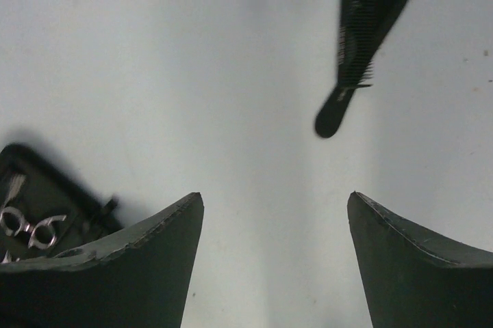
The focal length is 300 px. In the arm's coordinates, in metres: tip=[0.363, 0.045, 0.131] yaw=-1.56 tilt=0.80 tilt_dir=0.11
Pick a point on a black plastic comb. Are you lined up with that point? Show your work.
Black plastic comb: pixel (359, 40)
Where the gripper would land if it went straight down: (288, 172)
Error right in the picture ≈ 0.057 m
Error up in the picture ≈ 0.111 m
Picture right, in the arm's axes = (cos(yaw), sin(yaw)) = (cos(-1.56), sin(-1.56)) = (0.011, -1.000)
Picture up, in the arm's axes = (-sin(yaw), cos(yaw)) = (1.000, 0.011)
Move = error right × picture right + error up × picture up = 0.057 × (0.011, -1.000) + 0.111 × (1.000, 0.011) = (0.112, -0.056) m
Goal = tip + move = (0.363, 0.045) + (0.112, -0.056) = (0.475, -0.011) m
Distance to move = √(0.112² + (-0.056)²) = 0.125 m
Lined up (within 0.02 m)? 0.125 ≥ 0.02, so no
